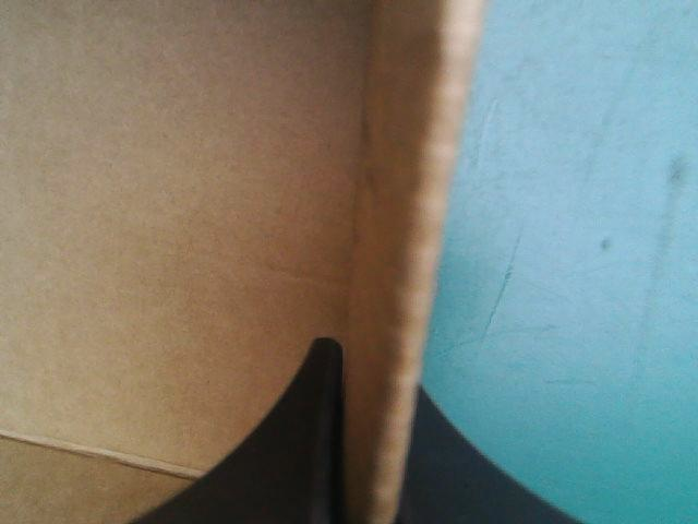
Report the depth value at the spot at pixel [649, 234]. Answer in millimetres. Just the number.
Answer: 207
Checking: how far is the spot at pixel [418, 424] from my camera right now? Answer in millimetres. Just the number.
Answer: 86
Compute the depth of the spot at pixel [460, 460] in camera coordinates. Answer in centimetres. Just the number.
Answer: 7
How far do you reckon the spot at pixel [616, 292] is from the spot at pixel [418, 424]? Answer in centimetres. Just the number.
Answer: 15
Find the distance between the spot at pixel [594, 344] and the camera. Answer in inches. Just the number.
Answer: 8
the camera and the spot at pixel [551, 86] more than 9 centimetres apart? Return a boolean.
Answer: True
